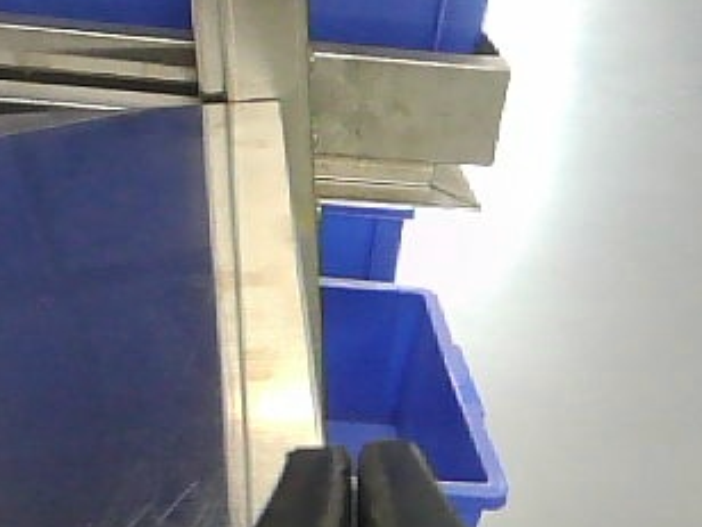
Operator: So how far away from us is the spot at <641, 149> in this picture? I need it in metres.
Robot: 2.503
Operator: What's the as-the-crow-flies distance from the spot at <641, 149> to the spot at <393, 204>? I need it in metres.
Robot: 1.846
Operator: How far off is the spot at <274, 174> from whoever took this picture? I need it in metres.
Robot: 0.557
Operator: How far into the scene is the spot at <436, 468>, counting from the camera? I need it in metres.
Robot: 1.124
Operator: Next, the distance between the spot at <694, 347> and the spot at <124, 53>. I need it in metres.
Robot: 1.342
